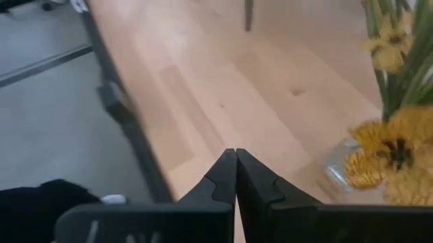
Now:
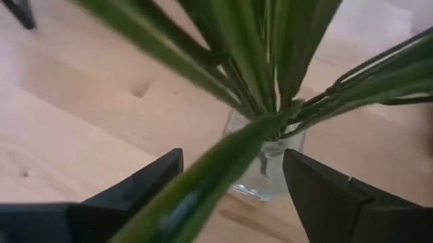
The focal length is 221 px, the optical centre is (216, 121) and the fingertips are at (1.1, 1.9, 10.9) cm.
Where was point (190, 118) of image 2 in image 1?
[321, 121]
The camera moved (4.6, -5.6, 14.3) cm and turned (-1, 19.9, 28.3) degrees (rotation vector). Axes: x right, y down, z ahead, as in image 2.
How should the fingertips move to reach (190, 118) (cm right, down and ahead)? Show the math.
Same point in image 1: (321, 121)
Lens distortion: small
Without the rotation = (321, 121) rotated by (1, -19.9, -28.3) degrees = (228, 90)
Shift in x = 228 − 190 = 38 px
Pixels from centre = 228 − 216 = 12 px
Depth = (focal length × move right − pixels from centre × move ahead) / shift = (221 × 4.6 − 12 × 14.3) / 38 = (1016.6 − 171.6) / 38 = 845 / 38 = 22.2 cm
Right of the camera = (x − centre x) × depth / focal length = (190 − 216) × 22.2 / 221 = -2.6 cm
Down from the camera = (y − centre y) × depth / focal length = (118 − 121) × 22.2 / 221 = -0.3 cm
Offset = (right, down, depth) − fingertips = (-2.6, -0.3, 22.2) − (1.1, 1.9, 10.9) = (-3.7, -2.2, 11.3) cm
If I closed now, would that point be between the fingertips? no
